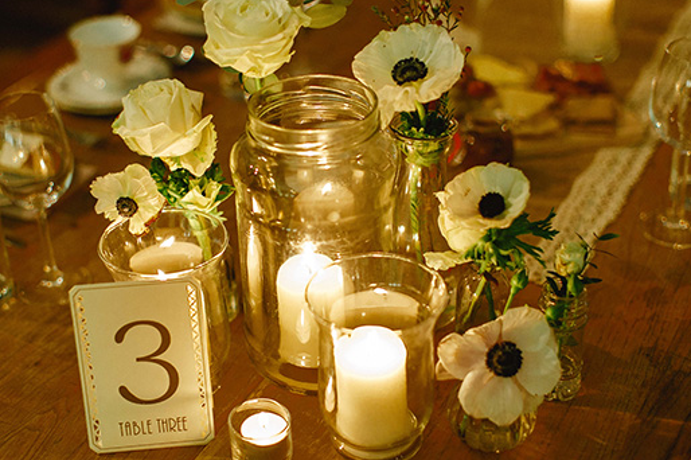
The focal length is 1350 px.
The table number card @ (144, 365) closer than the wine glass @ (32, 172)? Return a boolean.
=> true
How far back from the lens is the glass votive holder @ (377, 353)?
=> 97.4 centimeters
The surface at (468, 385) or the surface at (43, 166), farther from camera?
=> the surface at (43, 166)
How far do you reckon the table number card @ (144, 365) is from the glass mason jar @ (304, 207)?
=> 17.1 centimeters
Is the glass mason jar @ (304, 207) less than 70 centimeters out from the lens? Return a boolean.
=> false
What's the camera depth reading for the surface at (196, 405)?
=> 103.2 centimeters
